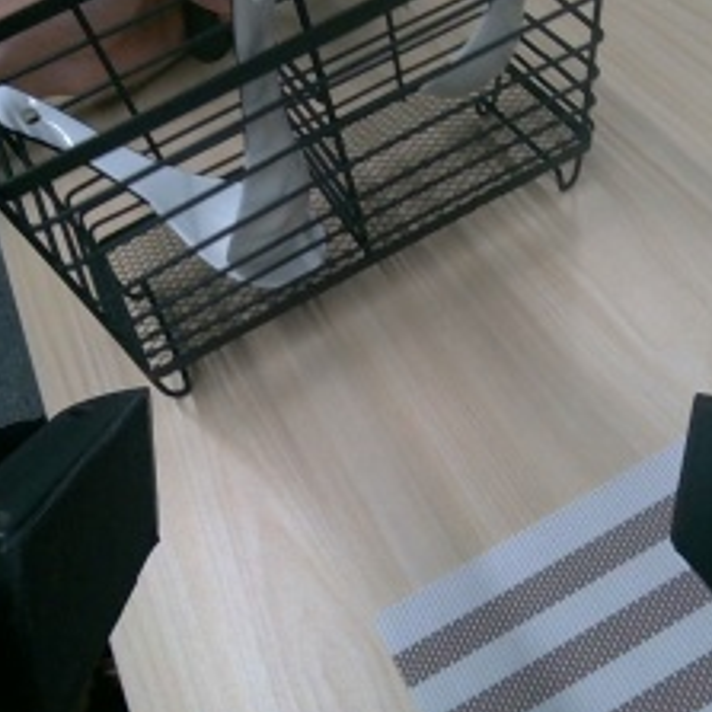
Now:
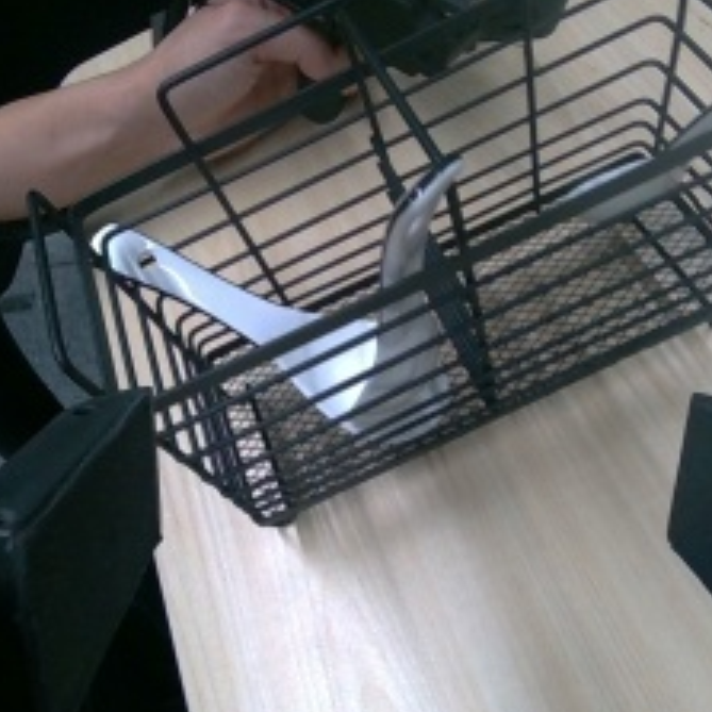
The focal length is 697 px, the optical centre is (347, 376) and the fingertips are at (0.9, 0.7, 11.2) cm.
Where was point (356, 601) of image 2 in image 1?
[251, 452]
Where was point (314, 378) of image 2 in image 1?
[195, 225]
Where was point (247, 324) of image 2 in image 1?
[128, 175]
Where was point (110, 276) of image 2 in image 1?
out of view
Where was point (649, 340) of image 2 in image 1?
[498, 191]
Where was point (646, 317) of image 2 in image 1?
[496, 178]
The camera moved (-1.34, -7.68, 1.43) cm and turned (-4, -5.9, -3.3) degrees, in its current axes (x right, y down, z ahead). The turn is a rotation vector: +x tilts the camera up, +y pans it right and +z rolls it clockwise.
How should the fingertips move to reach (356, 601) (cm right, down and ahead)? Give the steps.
Match in image 1: (251, 452)
Lens distortion: small
Corrected for the turn = (251, 452) rotated by (4, 5.9, 3.3) degrees = (321, 399)
Parallax in y = 399 − 601 = -202 px
Pixels from centre = 399 − 376 = 23 px
Depth = (focal length × move down − pixels from centre × move ahead) / parallax = (697 × (-7.68) − 23 × 1.43) / (-202) = (-5352.96 − 32.89) / (-202) = -5385.85 / (-202) = 26.7 cm
Right of the camera = (x − centre x) × depth / focal length = (356 − 347) × 26.7 / 697 = 0.3 cm
Down from the camera = (y − centre y) × depth / focal length = (601 − 376) × 26.7 / 697 = 8.6 cm
From the fingertips = (right, down, depth) − fingertips = (0.3, 8.6, 26.7) − (0.9, 0.7, 11.2) = (-0.6, 7.9, 15.5) cm
Between the fingers? no
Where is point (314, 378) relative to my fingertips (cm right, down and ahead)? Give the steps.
Match in image 1: (195, 225)
Lens distortion: small
Corrected for the turn = (195, 225) rotated by (4, 5.9, 3.3) degrees = (277, 170)
Parallax in y = 170 − 378 = -208 px
Pixels from centre = 170 − 376 = -206 px
Depth = (focal length × move down − pixels from centre × move ahead) / parallax = (697 × (-7.68) − (-206) × 1.43) / (-208) = (-5352.96 − (-294.58)) / (-208) = -5058.38 / (-208) = 24.3 cm
Right of the camera = (x − centre x) × depth / focal length = (314 − 347) × 24.3 / 697 = -1.2 cm
Down from the camera = (y − centre y) × depth / focal length = (378 − 376) × 24.3 / 697 = 0.1 cm
From the fingertips = (right, down, depth) − fingertips = (-1.2, 0.1, 24.3) − (0.9, 0.7, 11.2) = (-2.1, -0.6, 13.1) cm
Between the fingers? no
